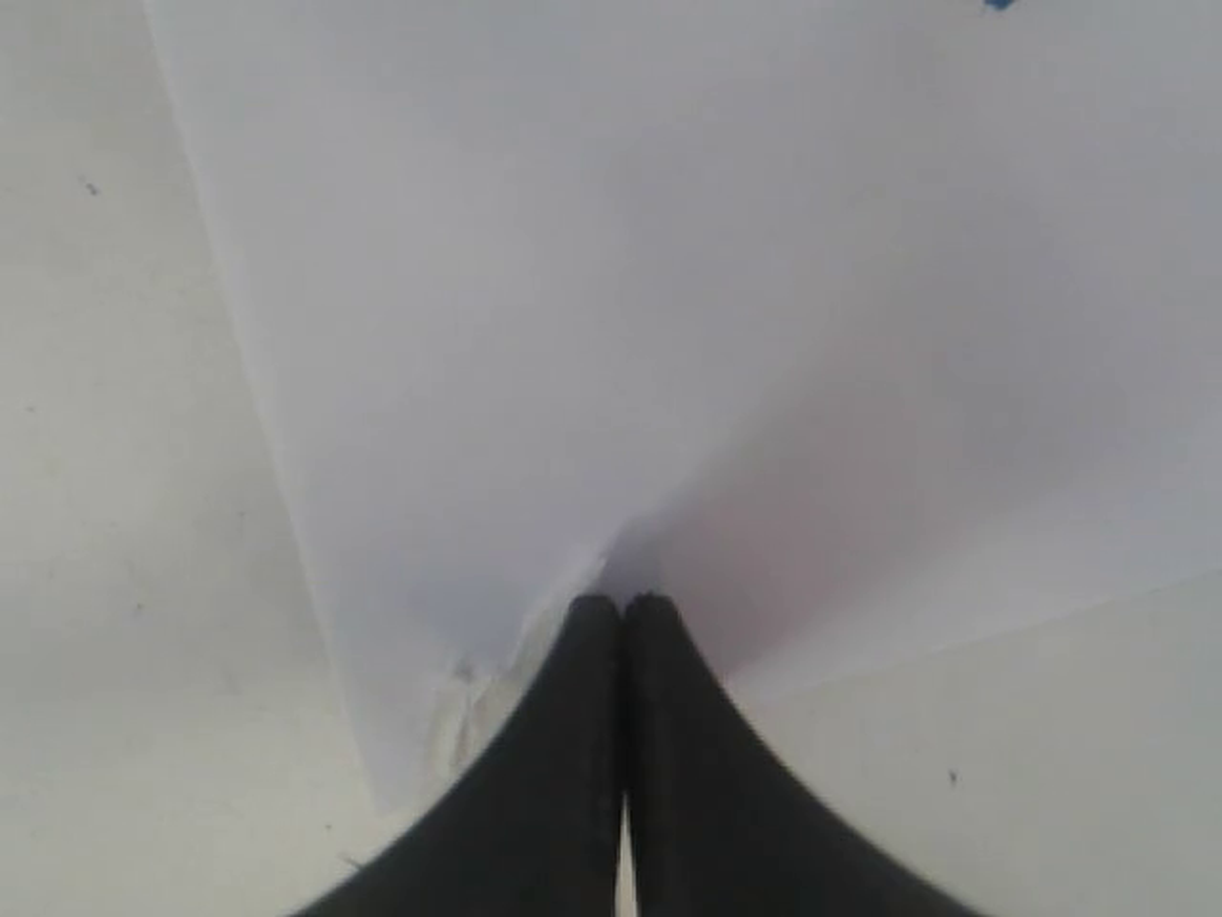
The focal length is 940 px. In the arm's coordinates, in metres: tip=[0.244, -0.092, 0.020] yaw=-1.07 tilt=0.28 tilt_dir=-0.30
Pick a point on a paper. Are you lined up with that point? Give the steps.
Paper: pixel (825, 295)
Where the gripper would land: (609, 646)
Offset right in the picture ≈ 0.029 m
Offset up in the picture ≈ 0.047 m
Picture right, in the arm's axes = (cos(yaw), sin(yaw)) = (cos(-1.07), sin(-1.07)) = (0.480, -0.877)
Picture up, in the arm's axes = (-sin(yaw), cos(yaw)) = (0.877, 0.480)
Move = offset right × picture right + offset up × picture up = 0.029 × (0.480, -0.877) + 0.047 × (0.877, 0.480) = (0.055, -0.003) m
New position = tip + move = (0.244, -0.092) + (0.055, -0.003) = (0.299, -0.095) m
Length of the move = √(0.055² + (-0.003)²) = 0.055 m
Lined up (within 0.02 m)? 0.055 ≥ 0.02, so no
